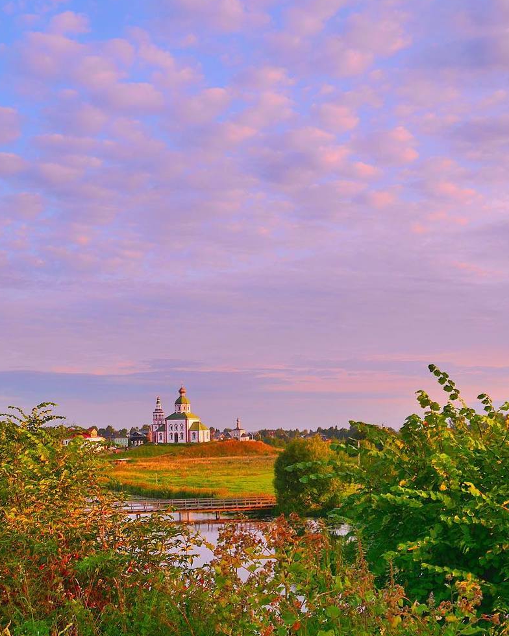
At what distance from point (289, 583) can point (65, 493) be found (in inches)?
194

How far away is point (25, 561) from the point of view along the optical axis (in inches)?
236

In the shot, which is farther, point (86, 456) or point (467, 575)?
point (86, 456)

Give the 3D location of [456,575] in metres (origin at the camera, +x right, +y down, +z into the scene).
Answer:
(1.75, 2.24, 6.11)

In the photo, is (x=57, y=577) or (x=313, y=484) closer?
(x=57, y=577)

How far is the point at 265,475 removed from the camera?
209ft

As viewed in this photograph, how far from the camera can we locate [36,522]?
257 inches

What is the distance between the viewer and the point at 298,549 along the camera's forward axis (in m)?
4.85

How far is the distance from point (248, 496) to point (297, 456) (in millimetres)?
15739

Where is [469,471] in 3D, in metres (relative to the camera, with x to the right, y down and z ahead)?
(2.09, 1.49, 6.83)

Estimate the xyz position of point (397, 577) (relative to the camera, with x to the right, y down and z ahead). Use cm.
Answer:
(136, 248, 671)

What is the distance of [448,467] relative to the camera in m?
6.51

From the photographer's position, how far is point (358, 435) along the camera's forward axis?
99.3 ft

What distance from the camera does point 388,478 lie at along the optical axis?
728 centimetres

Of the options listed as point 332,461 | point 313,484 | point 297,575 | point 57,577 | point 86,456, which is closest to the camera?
point 297,575

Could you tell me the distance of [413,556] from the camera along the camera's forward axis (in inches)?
243

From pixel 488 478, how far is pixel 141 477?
52905 millimetres

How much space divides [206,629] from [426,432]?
140 inches

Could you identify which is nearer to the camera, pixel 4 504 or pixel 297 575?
pixel 297 575

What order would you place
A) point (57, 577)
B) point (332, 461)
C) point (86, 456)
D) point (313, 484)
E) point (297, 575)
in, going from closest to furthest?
1. point (297, 575)
2. point (57, 577)
3. point (332, 461)
4. point (86, 456)
5. point (313, 484)

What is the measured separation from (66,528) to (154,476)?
53.1 m

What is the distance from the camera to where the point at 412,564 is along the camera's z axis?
20.8 feet

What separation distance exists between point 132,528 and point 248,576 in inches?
80.2
